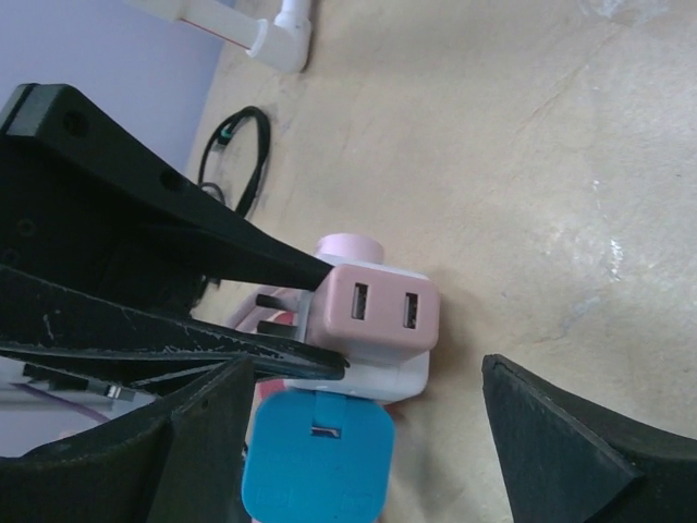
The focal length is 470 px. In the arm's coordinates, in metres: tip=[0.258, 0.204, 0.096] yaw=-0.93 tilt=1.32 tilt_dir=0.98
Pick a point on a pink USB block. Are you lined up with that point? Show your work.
Pink USB block: pixel (374, 311)
Going straight down, the gripper lands at: (410, 357)
Error right in the picture ~ -0.002 m
Error up in the picture ~ 0.014 m
Picture right, in the arm's axes = (cos(yaw), sin(yaw)) = (cos(-0.93), sin(-0.93)) = (0.598, -0.802)
Picture up, in the arm's axes = (-sin(yaw), cos(yaw)) = (0.802, 0.598)
Move = error right * picture right + error up * picture up = -0.002 * (0.598, -0.802) + 0.014 * (0.802, 0.598) = (0.010, 0.010) m
Target = tip + move = (0.258, 0.204) + (0.010, 0.010) = (0.268, 0.214) m
Distance to move = sqrt(0.010**2 + 0.010**2) = 0.014 m
Lined up (within 0.02 m)? 0.014 < 0.02, so yes
